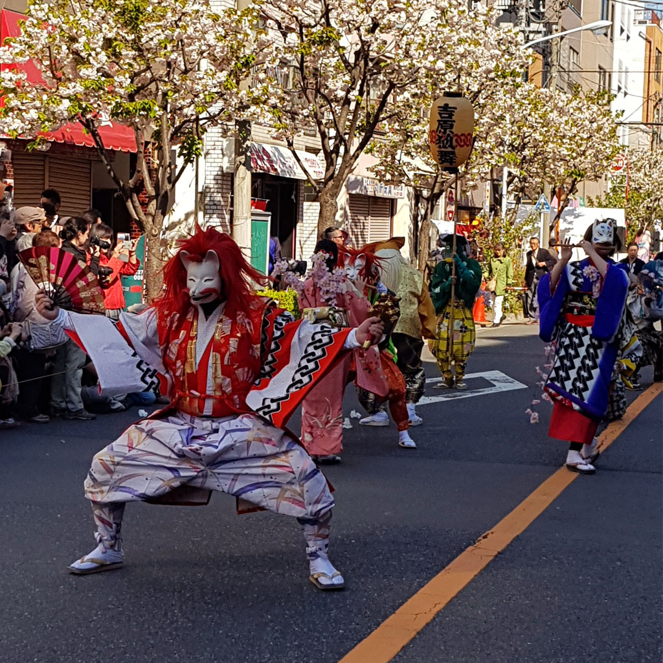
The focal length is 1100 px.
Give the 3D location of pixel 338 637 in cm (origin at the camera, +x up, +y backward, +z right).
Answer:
(-119, -427, 3)

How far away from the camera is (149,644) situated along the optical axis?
4156 millimetres

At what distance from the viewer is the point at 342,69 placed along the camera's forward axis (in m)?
17.3

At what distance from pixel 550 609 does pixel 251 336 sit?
175 cm

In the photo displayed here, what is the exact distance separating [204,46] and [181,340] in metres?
10.2

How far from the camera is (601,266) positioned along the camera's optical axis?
7625 mm

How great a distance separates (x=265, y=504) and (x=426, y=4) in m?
13.9

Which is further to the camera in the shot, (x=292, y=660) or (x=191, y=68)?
(x=191, y=68)

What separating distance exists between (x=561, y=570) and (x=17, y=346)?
560 cm

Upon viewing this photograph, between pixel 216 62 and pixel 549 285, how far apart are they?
8.27 meters

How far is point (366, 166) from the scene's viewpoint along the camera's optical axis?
28500 mm

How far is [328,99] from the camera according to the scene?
17719 mm

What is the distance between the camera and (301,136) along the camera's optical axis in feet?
80.2

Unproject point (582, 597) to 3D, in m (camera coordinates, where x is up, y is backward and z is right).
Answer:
(-1.18, -4.88, 1.11)

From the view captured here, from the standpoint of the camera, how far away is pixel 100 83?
13273mm

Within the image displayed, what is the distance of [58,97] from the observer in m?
13.4

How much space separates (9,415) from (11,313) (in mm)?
880

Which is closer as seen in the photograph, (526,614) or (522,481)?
(526,614)

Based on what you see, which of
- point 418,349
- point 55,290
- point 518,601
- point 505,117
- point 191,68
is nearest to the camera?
point 518,601

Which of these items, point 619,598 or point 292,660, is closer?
point 292,660

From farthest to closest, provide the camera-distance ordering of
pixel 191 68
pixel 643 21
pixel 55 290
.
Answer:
1. pixel 643 21
2. pixel 191 68
3. pixel 55 290

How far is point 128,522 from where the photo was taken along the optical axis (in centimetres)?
614

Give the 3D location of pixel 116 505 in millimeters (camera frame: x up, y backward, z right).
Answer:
(-778, -4914, -957)
